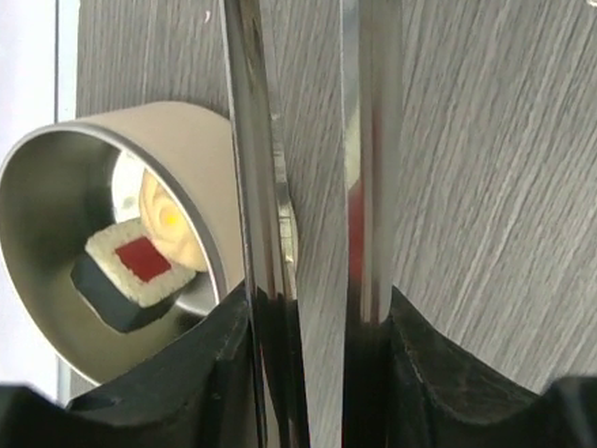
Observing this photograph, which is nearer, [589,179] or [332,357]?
[589,179]

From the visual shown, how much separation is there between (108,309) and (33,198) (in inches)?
2.25

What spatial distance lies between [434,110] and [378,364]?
138 mm

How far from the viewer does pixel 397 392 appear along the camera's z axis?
76 mm

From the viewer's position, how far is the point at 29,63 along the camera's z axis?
29.7cm

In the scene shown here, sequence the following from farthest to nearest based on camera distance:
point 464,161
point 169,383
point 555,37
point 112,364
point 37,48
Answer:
1. point 37,48
2. point 112,364
3. point 464,161
4. point 555,37
5. point 169,383

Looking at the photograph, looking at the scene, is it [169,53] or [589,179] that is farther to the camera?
[169,53]

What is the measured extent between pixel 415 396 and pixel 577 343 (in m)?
0.165

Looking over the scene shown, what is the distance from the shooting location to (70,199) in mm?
271

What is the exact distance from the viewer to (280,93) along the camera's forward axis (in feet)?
0.781

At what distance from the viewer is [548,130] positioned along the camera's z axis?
19.3cm

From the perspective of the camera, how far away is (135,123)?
0.715 feet

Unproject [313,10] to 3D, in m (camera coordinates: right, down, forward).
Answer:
(0.006, -0.080, 0.219)

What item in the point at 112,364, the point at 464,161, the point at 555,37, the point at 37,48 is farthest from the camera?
the point at 37,48

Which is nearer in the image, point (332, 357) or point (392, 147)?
point (392, 147)

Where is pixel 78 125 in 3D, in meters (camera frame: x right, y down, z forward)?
(-0.077, -0.034, 0.209)

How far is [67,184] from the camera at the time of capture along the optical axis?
0.871ft

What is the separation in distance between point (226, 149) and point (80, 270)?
0.090 m

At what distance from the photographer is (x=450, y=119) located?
0.208m

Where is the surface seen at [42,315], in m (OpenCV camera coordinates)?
(-0.112, 0.040, 0.264)

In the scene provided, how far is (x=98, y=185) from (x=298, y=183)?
0.099 metres

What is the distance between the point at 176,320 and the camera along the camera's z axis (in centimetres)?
28.9

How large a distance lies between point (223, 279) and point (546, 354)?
0.411ft
